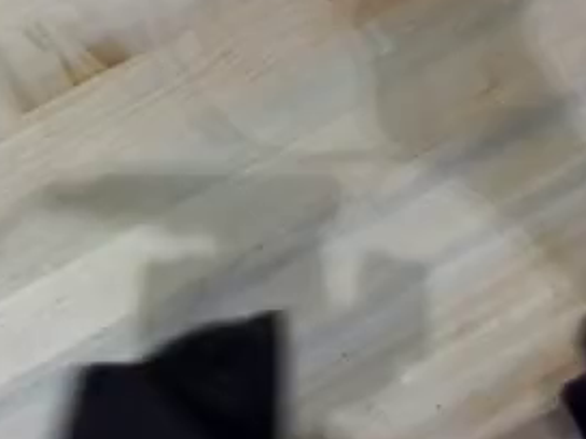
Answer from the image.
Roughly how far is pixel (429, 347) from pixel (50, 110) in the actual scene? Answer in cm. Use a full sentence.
Measured point to point, pixel (429, 347) and pixel (50, 110) are 28.0 centimetres apart.
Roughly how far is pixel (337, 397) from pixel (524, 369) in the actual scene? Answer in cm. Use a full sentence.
Measured point to point, pixel (337, 397) and pixel (524, 369) are 12.7 centimetres apart.
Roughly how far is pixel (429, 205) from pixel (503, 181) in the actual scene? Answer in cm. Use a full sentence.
Measured point to point, pixel (429, 205) and pixel (503, 181) are 5.1 centimetres apart.
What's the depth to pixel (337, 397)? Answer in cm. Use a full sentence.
The range from the camera to pixel (337, 397) is 49.8 centimetres.
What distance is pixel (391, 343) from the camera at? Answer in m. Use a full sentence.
From where the picture was taken, pixel (391, 343) is about 0.505 metres away.
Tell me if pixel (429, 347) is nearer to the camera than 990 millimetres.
Yep.
